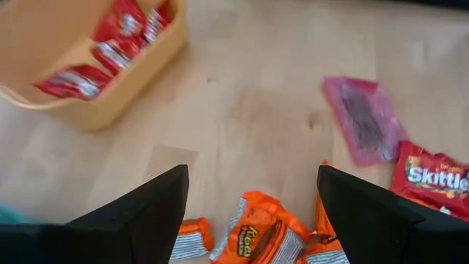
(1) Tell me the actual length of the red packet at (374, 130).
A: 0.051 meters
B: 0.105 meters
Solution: B
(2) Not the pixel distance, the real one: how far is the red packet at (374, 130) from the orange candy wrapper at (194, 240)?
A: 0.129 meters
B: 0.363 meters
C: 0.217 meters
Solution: C
